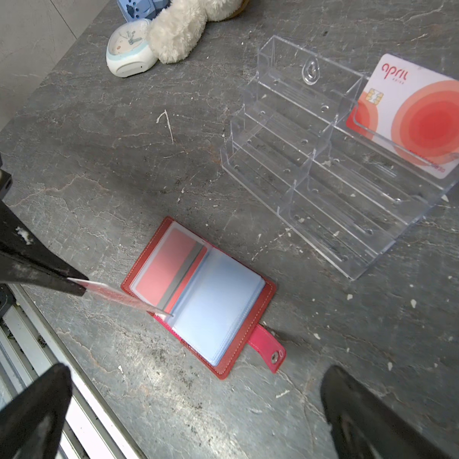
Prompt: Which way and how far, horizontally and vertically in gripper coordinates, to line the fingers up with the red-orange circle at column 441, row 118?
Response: 7.0 inches to the right / 2.8 inches up

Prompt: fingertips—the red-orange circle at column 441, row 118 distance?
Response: 9.2 inches

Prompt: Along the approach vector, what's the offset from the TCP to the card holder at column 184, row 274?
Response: 7.2 inches

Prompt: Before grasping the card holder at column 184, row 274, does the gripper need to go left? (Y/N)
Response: Y

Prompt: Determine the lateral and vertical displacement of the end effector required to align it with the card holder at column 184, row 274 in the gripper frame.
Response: 0.5 inches to the left / 3.5 inches down

